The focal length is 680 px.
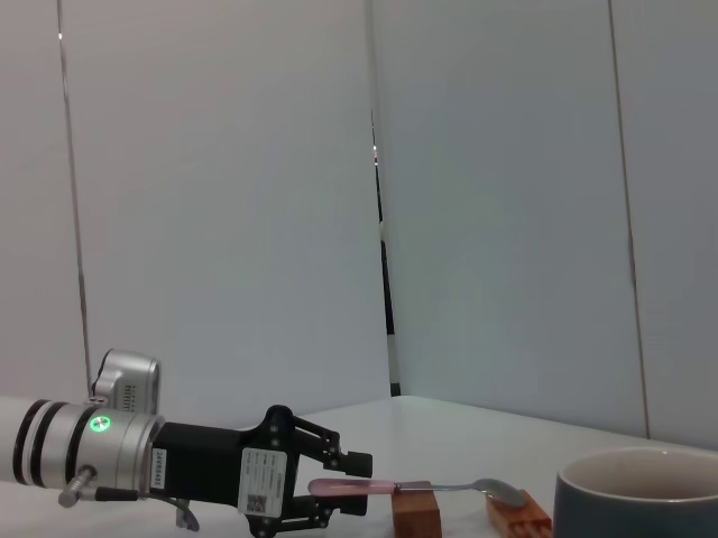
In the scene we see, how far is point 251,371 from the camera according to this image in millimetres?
879

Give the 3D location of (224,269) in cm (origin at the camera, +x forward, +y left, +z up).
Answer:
(86.6, 18.1, 0.1)

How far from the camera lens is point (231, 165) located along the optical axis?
0.876 metres

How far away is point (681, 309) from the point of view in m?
0.634

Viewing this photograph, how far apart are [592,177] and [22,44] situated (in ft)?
2.089

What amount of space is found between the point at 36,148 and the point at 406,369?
1.823 ft

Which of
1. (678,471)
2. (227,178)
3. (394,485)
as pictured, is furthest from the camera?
(227,178)

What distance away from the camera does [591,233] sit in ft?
2.323

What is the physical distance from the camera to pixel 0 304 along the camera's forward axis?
29.20 inches

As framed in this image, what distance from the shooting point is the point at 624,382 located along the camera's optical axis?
27.34 inches

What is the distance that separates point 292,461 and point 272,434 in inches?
0.87

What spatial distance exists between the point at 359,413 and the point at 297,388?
89 millimetres

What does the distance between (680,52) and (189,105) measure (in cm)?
55.6

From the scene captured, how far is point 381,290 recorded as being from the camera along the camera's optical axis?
981mm

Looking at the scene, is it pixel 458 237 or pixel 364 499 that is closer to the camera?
pixel 364 499

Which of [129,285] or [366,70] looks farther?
[366,70]

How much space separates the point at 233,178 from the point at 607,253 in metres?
0.465

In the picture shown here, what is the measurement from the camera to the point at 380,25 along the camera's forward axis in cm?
97.7

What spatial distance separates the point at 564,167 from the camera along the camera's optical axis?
0.729 meters

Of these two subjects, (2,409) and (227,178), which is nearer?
(2,409)

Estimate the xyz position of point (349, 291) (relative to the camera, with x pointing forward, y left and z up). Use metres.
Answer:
(0.955, 0.024, -0.030)

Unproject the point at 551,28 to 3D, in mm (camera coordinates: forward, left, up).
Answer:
(731, -197, 259)

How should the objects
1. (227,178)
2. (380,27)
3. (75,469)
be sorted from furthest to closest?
(380,27) > (227,178) > (75,469)
